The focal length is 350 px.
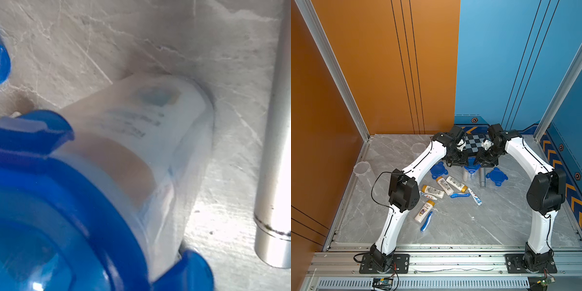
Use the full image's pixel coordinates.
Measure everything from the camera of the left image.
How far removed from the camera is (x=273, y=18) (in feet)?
0.608

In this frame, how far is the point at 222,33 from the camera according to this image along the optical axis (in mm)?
195

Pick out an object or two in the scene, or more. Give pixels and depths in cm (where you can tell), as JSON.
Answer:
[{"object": "blue four-tab lid", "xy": [25, 259], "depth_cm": 8.9}, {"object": "tall clear plastic cup", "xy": [144, 152]}]

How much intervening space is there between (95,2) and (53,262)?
169mm

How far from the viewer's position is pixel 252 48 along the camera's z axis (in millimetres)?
193

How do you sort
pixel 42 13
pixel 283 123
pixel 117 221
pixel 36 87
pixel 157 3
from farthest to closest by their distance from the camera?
pixel 36 87
pixel 42 13
pixel 157 3
pixel 283 123
pixel 117 221

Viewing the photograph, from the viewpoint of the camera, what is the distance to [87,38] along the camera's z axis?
222mm

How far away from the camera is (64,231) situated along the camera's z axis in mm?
80

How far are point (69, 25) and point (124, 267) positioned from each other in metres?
0.181

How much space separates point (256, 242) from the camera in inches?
8.22

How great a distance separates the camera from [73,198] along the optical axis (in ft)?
0.257

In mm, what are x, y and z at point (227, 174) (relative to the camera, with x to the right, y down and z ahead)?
(49, 16, 222)

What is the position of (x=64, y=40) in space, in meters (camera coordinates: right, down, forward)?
(-0.055, -0.066, 0.228)

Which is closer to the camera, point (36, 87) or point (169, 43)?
point (169, 43)

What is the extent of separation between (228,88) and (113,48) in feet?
0.243

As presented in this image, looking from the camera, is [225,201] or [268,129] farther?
[225,201]

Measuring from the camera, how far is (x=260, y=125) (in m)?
0.206
